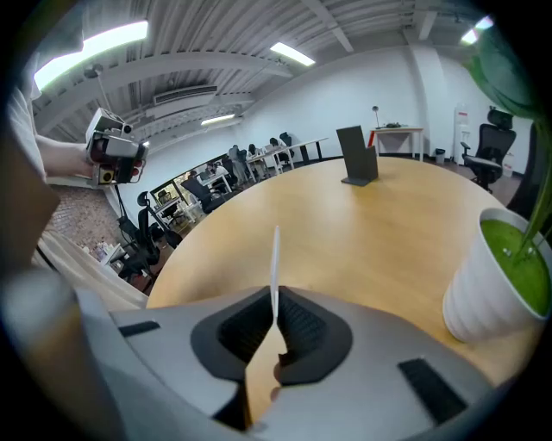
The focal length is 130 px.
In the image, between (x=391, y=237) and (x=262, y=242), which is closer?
(x=391, y=237)

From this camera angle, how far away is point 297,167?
4.200 meters

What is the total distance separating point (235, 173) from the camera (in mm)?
4611

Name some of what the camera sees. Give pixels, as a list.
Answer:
- thin white card (274,259)
- white pot (496,276)

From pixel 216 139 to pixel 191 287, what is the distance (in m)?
6.278

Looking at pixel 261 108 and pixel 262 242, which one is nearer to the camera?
pixel 262 242

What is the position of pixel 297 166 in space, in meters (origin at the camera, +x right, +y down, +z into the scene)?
(0.780, -1.837, 4.256)

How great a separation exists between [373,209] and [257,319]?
0.278m

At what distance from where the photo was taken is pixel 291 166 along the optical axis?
4021 mm

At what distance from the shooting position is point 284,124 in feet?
12.249

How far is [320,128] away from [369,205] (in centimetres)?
405.8

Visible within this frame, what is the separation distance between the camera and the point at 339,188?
35.2 cm

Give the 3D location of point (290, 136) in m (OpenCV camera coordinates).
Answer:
(0.527, -2.800, 3.905)

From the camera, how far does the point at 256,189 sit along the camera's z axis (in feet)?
2.077

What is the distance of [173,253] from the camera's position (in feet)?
1.230

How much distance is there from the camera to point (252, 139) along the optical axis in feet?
16.341

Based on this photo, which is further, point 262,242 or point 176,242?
point 176,242

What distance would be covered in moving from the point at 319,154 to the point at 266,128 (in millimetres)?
2731
